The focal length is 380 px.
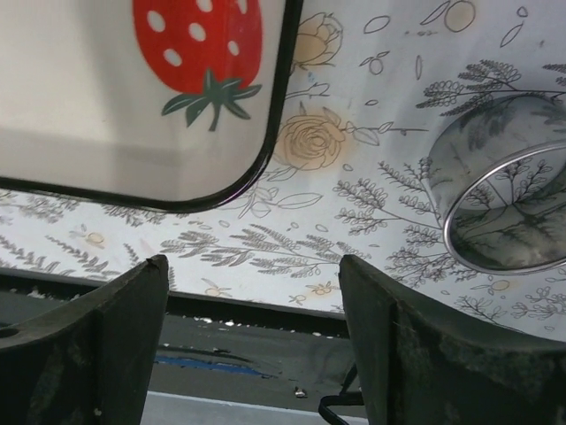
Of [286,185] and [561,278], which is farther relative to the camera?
[561,278]

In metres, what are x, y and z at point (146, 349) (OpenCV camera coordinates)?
(-0.044, 0.044, 0.119)

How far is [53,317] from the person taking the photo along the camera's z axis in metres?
0.09

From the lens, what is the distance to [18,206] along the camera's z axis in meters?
0.18

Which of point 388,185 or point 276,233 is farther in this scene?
point 276,233

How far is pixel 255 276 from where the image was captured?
214 millimetres

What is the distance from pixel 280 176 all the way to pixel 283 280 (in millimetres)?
72

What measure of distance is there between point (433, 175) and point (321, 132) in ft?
0.16

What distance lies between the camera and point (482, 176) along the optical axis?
4.90 inches

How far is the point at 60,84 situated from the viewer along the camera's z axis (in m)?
0.14

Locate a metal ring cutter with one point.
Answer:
[526, 204]

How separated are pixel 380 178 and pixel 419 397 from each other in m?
0.10

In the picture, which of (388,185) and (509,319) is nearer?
(388,185)

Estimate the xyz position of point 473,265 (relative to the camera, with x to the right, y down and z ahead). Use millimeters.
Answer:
(70, 19, 146)

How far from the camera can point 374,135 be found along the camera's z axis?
154mm

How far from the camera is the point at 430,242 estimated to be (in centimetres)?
19.3

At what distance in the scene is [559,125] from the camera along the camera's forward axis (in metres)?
0.13

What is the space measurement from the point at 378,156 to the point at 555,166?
7.2cm
